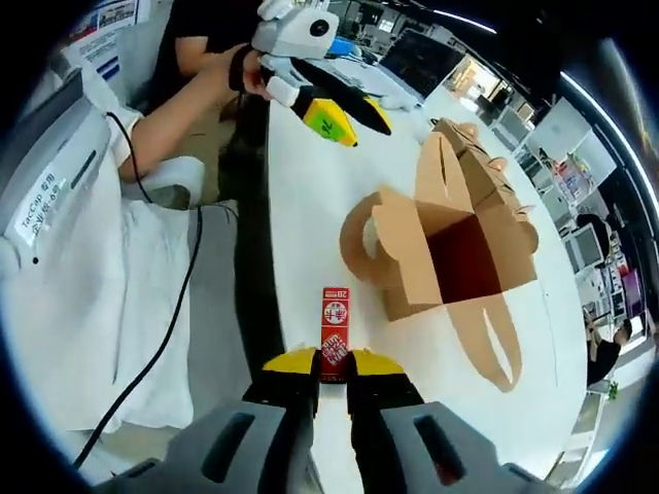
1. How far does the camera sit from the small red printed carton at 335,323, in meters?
Depth: 0.116 m.
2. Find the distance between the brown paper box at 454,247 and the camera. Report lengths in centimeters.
22.9 cm or so.
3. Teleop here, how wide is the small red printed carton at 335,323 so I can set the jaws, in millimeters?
14 mm
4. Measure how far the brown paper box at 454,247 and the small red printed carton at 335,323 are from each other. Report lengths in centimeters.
They're about 18.7 cm apart.
